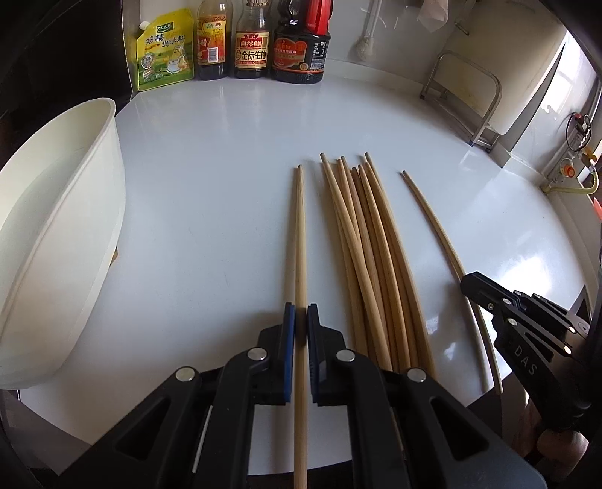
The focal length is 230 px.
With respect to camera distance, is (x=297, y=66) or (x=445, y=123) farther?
(x=445, y=123)

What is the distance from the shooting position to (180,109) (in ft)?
0.818

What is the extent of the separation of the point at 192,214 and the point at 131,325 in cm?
9.3

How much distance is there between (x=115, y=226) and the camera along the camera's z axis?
4.80 inches

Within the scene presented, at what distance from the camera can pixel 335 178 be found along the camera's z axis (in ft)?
0.649

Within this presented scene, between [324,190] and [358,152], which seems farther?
[358,152]

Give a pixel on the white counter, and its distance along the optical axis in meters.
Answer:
(225, 188), 0.178 meters

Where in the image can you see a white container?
(75,211)

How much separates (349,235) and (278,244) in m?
0.049

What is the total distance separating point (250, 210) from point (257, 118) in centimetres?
15.3

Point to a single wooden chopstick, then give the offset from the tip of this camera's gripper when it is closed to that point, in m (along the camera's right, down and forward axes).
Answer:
(299, 233), offset (-0.001, -0.048, 0.029)

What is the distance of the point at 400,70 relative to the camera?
0.381 metres

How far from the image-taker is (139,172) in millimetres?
178

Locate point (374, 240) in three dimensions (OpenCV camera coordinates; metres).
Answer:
(0.054, -0.009, 0.163)

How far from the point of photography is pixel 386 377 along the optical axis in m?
0.070

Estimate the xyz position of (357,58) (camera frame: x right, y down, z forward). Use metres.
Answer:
(0.125, -0.429, 0.363)

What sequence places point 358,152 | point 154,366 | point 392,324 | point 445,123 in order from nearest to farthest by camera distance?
1. point 154,366
2. point 392,324
3. point 358,152
4. point 445,123

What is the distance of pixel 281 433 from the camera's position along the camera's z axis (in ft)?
0.318

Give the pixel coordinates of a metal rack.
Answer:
[496, 103]

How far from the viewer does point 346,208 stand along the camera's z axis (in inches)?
6.96

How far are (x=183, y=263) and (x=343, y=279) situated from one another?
0.108 metres

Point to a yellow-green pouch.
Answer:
(163, 52)
